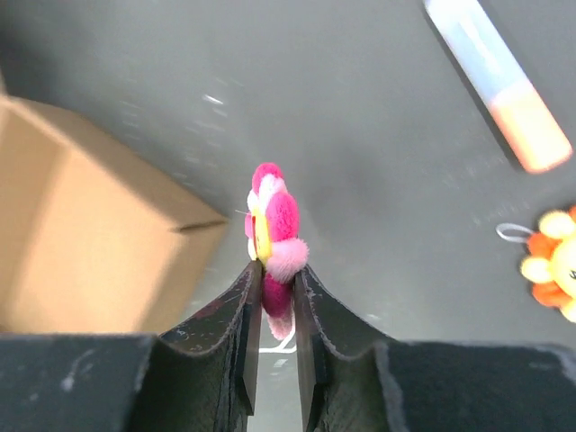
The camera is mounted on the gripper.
### The spot at pixel (198, 202) is it farther from camera than the orange plush flower located at (553, 265)? (yes/no)
yes

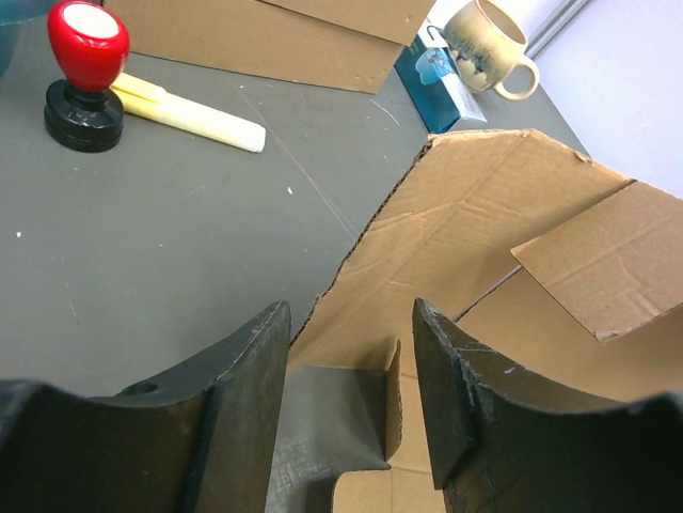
### The box located at (502, 224) is it farther from camera than the spot at pixel (326, 480)? (yes/no)
no

